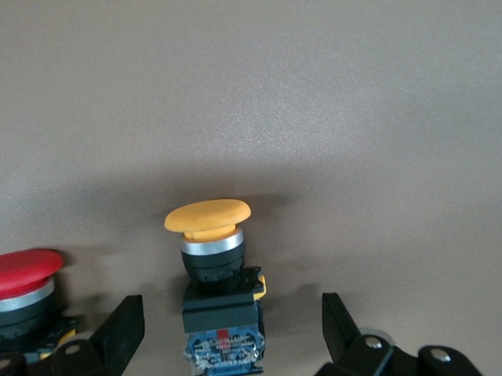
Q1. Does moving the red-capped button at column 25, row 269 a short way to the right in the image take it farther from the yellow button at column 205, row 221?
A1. no

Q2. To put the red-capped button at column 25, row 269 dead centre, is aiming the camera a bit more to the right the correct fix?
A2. no

